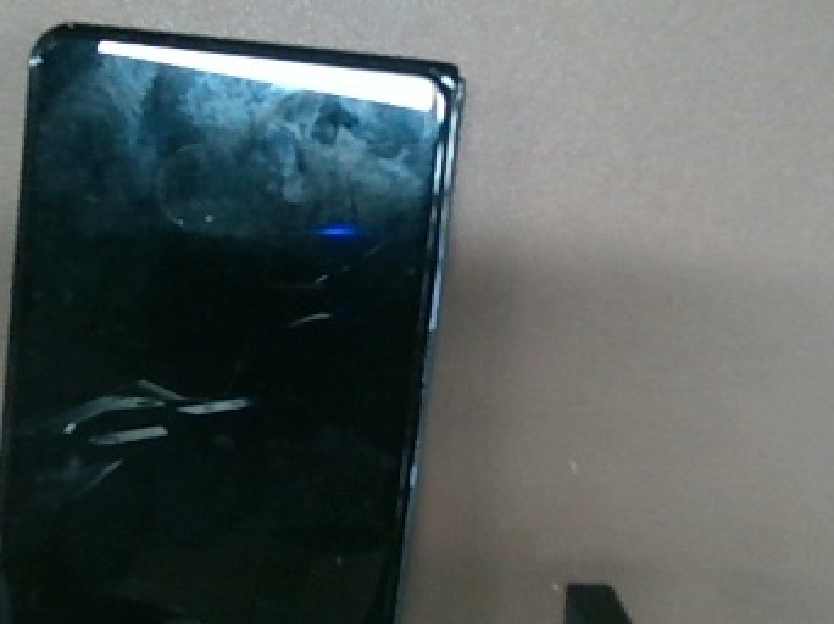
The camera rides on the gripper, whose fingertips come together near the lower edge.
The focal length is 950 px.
How far from the camera would you say the phone at (218, 432) is? It's roughly 15.9 cm from the lens.
What left/right and up/down correction puts the phone at (218, 432) dead ahead of the jaws? Correction is 1.3 cm to the left and 3.2 cm up.
